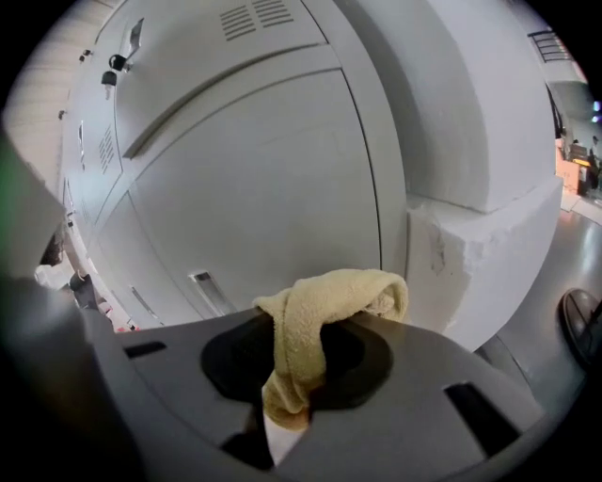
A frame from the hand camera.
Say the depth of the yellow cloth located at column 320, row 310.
I'd say 7.1 centimetres.
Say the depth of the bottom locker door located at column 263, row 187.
I'd say 11.2 centimetres.
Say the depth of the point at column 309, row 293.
I'd say 7.9 centimetres.
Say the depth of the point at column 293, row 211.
I'd say 11.8 centimetres.
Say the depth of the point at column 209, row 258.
I'd say 14.4 centimetres.
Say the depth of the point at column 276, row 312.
I'd say 8.0 centimetres.
